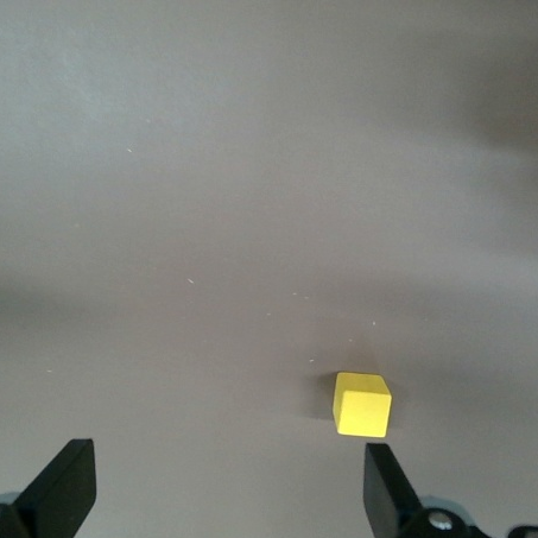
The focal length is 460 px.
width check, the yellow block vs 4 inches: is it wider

no

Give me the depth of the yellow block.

I'd estimate 18.1 inches.

